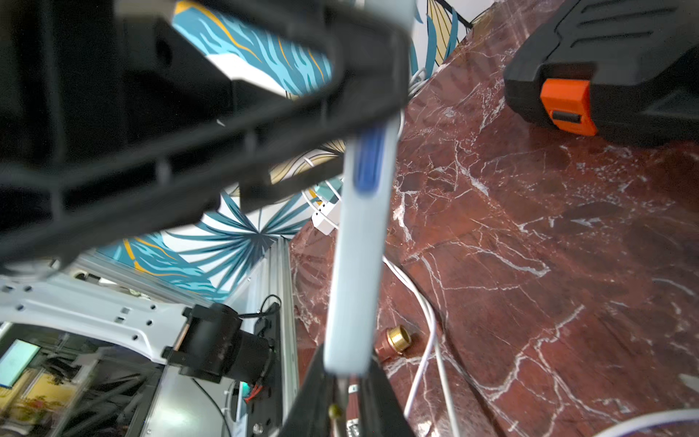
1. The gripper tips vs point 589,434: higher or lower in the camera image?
In the camera image, the gripper tips appear higher than point 589,434.
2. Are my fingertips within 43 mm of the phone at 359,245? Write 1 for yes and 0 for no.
0
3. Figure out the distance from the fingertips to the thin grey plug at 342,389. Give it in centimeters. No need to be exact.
Around 2 cm, I'd say.
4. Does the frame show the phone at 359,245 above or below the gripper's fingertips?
In the frame, the phone at 359,245 is above the gripper's fingertips.
